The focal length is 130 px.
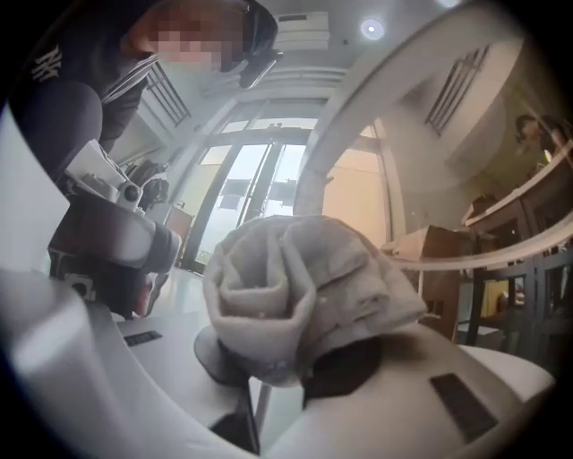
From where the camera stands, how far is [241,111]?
2888 mm

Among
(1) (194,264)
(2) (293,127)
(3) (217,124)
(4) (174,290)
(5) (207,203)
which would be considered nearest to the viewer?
(4) (174,290)

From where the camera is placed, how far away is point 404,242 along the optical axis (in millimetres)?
688

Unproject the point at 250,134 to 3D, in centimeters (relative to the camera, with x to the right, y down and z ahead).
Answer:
(-76.5, -187.9, 229.4)

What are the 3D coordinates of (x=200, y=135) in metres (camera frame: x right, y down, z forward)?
(-1.929, -2.069, 2.300)

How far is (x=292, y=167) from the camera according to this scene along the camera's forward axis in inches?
77.21

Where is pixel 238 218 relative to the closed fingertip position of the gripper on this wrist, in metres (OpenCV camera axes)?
(-0.675, -0.214, 1.655)

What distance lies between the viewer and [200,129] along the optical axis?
2.255m

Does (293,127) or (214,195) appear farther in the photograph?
(293,127)

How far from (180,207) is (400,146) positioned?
357.1 centimetres

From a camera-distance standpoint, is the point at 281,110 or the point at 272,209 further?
the point at 281,110

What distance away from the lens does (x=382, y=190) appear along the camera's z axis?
66.54 inches

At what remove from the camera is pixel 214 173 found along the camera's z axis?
215.6cm

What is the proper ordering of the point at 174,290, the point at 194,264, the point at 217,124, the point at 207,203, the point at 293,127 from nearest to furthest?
1. the point at 174,290
2. the point at 194,264
3. the point at 207,203
4. the point at 293,127
5. the point at 217,124

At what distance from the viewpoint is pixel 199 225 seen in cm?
179.2

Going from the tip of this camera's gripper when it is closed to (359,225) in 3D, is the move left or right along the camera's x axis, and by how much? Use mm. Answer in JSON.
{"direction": "right", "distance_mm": 887}

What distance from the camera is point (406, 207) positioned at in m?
1.235

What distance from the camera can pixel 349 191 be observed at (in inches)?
68.79

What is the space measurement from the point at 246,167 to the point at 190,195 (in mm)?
1132

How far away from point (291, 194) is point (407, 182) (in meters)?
1.546

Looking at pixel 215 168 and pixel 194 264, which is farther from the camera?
pixel 215 168

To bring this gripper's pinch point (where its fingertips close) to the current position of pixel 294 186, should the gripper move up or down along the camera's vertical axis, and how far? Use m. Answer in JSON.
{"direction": "up", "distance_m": 0.658}

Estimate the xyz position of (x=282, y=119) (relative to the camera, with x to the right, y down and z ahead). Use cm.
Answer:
(-14.4, -240.9, 246.9)

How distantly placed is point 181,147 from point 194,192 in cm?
122.6

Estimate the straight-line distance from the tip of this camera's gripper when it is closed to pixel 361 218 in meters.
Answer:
1.778

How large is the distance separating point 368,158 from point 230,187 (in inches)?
91.01

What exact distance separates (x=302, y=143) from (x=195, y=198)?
2.050 meters
